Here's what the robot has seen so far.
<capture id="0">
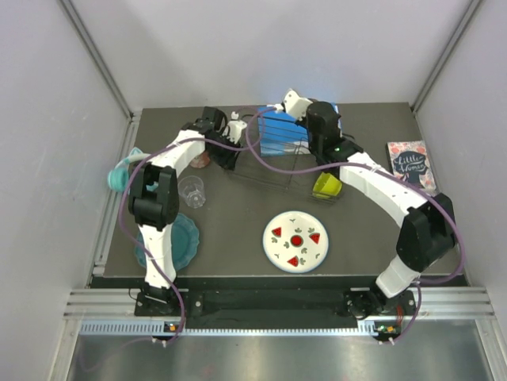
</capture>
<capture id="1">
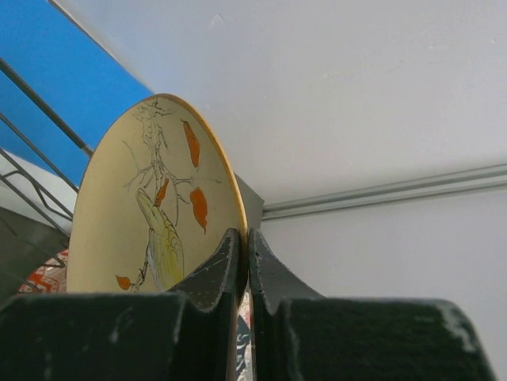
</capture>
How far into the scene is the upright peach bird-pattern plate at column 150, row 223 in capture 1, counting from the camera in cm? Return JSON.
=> {"answer_cm": 20}
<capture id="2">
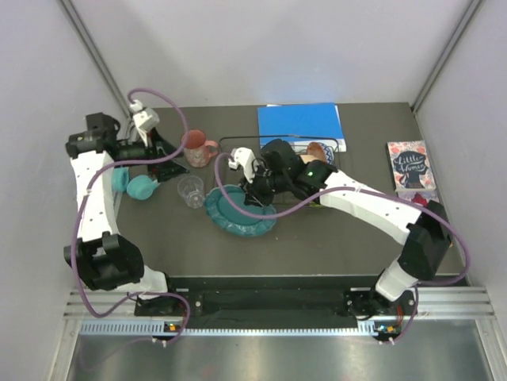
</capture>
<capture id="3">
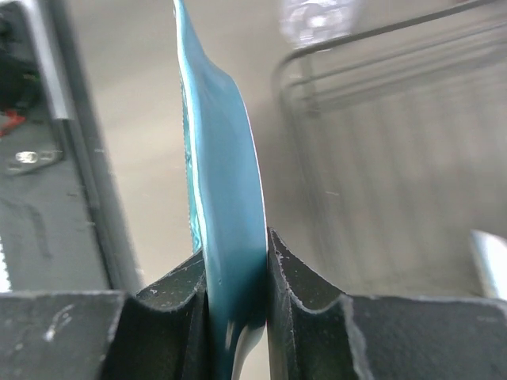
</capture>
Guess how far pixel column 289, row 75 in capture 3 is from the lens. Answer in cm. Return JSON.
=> {"answer_cm": 33}
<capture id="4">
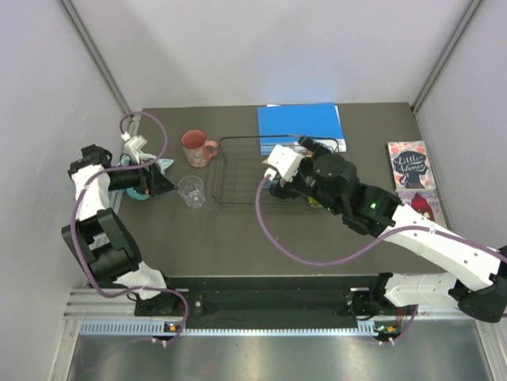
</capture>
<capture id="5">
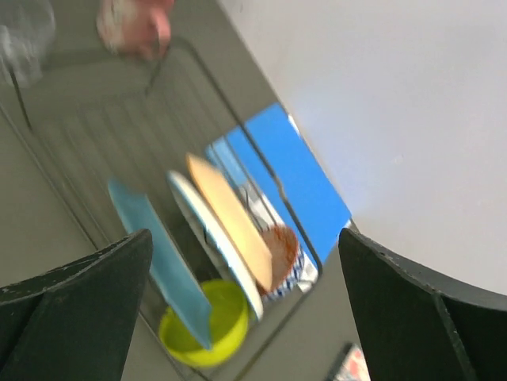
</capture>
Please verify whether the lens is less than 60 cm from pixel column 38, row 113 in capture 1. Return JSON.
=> {"answer": true}
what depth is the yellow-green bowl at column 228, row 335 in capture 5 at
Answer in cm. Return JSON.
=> {"answer_cm": 34}
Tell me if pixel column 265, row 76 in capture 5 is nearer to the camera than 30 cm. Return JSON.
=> {"answer": false}
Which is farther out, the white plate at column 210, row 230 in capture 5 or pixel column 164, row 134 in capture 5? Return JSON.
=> {"answer": "pixel column 164, row 134 in capture 5"}
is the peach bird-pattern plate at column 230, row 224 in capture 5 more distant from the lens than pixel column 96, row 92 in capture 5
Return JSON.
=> {"answer": false}
